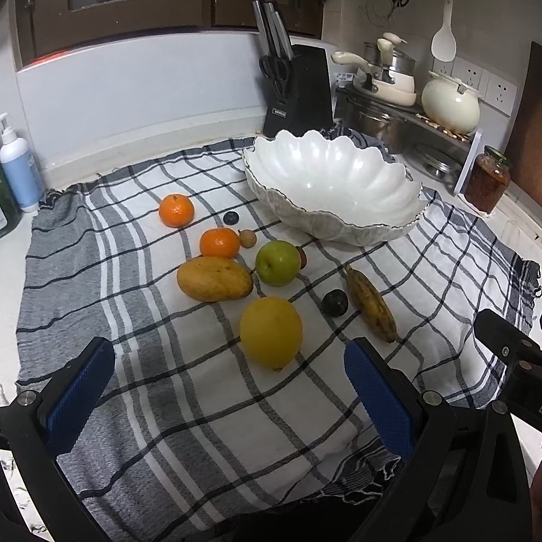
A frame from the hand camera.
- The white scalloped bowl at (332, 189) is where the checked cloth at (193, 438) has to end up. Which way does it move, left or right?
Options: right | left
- right
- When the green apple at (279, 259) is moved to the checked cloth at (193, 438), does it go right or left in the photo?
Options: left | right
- left
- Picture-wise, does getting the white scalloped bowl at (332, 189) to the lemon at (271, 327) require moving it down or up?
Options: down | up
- down
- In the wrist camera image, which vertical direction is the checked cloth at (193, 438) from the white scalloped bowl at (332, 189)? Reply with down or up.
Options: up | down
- down
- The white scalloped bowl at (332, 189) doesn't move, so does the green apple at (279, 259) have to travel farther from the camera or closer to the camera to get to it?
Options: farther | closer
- farther
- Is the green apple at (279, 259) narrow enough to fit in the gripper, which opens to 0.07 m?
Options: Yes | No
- Yes
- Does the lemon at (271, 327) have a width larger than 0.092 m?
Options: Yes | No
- No
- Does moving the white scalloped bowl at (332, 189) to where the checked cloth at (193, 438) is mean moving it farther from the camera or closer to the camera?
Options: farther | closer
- closer
